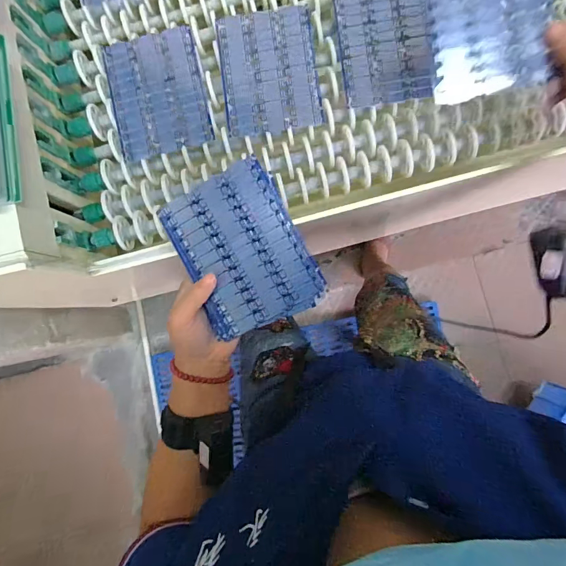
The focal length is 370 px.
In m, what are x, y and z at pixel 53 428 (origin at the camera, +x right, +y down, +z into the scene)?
(-1.154, 0.734, 1.880)

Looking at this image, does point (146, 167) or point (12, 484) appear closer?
point (146, 167)

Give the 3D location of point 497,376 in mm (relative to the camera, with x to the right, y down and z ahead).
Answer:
(726, 318, 1262)

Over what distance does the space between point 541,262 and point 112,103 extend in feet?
1.632

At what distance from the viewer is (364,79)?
418mm

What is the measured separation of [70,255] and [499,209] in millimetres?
1259

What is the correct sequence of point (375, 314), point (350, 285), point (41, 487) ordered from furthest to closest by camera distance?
1. point (41, 487)
2. point (350, 285)
3. point (375, 314)

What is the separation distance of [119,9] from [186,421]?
48.8 centimetres

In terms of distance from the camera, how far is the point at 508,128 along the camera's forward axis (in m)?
0.422

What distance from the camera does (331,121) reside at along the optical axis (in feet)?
1.384

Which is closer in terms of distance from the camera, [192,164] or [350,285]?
[192,164]

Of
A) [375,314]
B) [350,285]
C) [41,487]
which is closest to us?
[375,314]

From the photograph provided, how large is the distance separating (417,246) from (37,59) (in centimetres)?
118.5

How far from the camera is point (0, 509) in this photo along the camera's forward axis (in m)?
1.737

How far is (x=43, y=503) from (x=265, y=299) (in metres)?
2.047

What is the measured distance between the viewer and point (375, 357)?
0.476 m

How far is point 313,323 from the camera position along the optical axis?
52.67 inches

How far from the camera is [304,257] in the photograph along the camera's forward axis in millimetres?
358

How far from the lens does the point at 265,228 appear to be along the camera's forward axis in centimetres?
35.8

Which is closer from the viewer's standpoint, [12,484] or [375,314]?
[375,314]

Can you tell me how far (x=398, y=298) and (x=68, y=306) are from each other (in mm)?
844

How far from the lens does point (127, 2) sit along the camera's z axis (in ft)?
1.481

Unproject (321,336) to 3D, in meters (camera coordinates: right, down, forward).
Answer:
(0.136, 0.189, 1.308)
